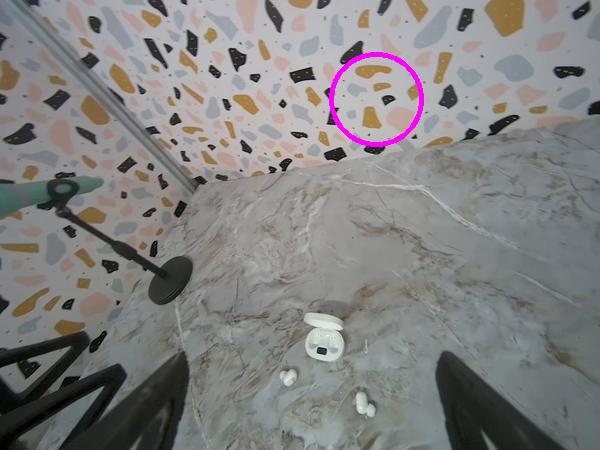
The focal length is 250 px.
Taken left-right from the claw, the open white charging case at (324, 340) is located 2.1 cm to the right.
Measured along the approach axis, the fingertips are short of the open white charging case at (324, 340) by 19.4 cm.
